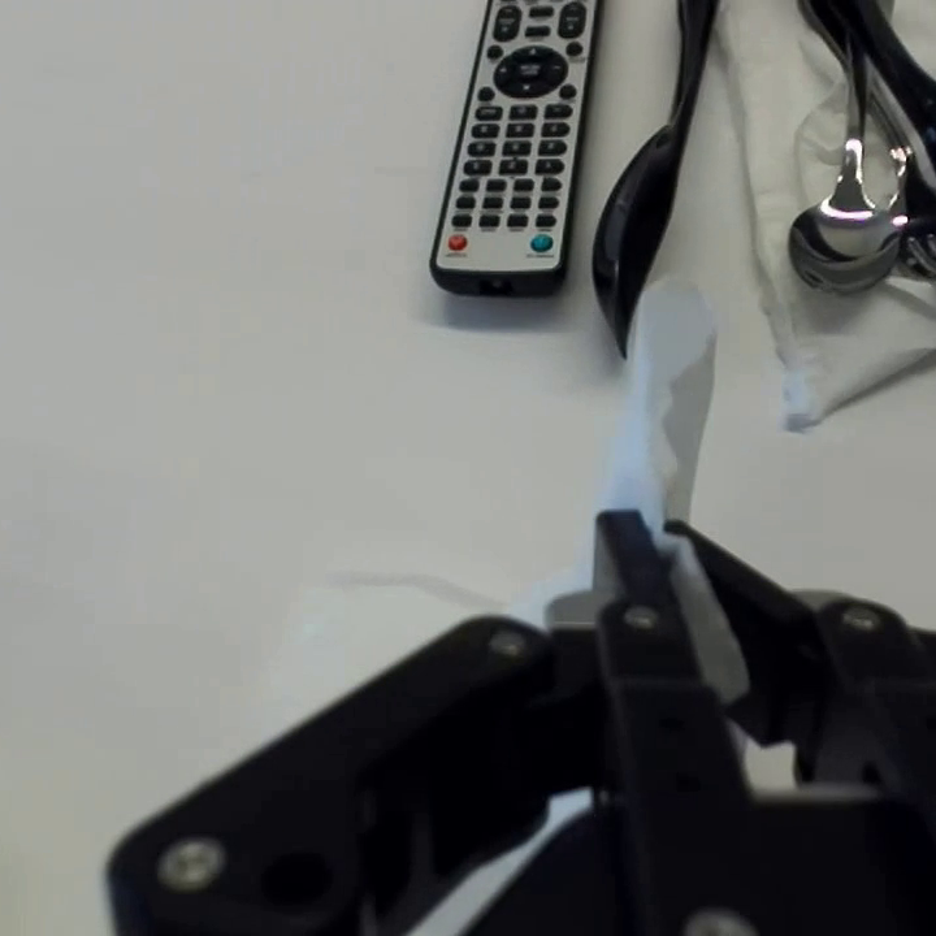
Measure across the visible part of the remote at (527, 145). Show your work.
Physical size ≈ 5.0 cm
Edges: (458, 136), (579, 153)
Size in the image = sqrt((579 - 458)^2 + (153 - 136)^2) = 122 px
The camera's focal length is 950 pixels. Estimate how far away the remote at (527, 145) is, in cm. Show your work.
Depth = focal length * physical size / size in the image = 950 * 5.0 / 122 = 38.9 cm
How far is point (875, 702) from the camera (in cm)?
10.0
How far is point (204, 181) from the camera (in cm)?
42.1
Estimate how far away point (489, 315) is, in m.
0.360
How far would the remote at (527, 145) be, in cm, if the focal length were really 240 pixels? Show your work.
Depth = focal length * physical size / size in the image = 240 * 5.0 / 122 = 9.8 cm
